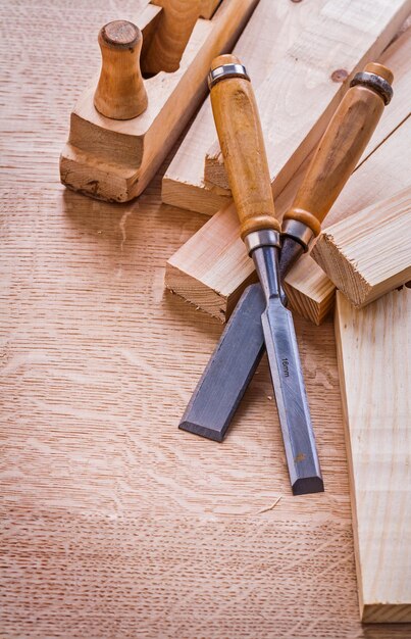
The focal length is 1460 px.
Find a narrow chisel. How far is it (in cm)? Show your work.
Pixel: (265, 258)
Opposite edges: (225, 56), (308, 491)
Span in pixels = sqrt((308 - 225)^2 + (491 - 56)^2) = 443 px
Physical span ≈ 24.7 cm
Distance from the camera = focal length * physical span / span in pixels = 1460 * 24.7 / 443 = 81.4 cm
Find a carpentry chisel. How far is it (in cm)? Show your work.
Pixel: (296, 240)
Opposite edges: (201, 433), (366, 65)
Span in pixels = sqrt((366 - 201)^2 + (433 - 65)^2) = 403 px
Physical span ≈ 22.8 cm
Distance from the camera = focal length * physical span / span in pixels = 1460 * 22.8 / 403 = 82.6 cm
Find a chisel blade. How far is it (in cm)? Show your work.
Pixel: (287, 379)
Opposite edges: (262, 246), (309, 491)
Span in pixels = sqrt((309 - 262)^2 + (491 - 246)^2) = 249 px
Physical span ≈ 13.3 cm
Distance from the camera = focal length * physical span / span in pixels = 1460 * 13.3 / 249 = 78.0 cm
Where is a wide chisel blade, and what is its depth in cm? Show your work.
Pixel: (227, 370)
Opposite edges: (201, 435), (260, 286)
Span in pixels = sqrt((260 - 201)^2 + (435 - 286)^2) = 160 px
Physical span ≈ 8.7 cm
Distance from the camera = focal length * physical span / span in pixels = 1460 * 8.7 / 160 = 79.4 cm
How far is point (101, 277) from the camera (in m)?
0.855
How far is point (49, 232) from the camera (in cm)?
87.4
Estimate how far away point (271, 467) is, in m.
0.777
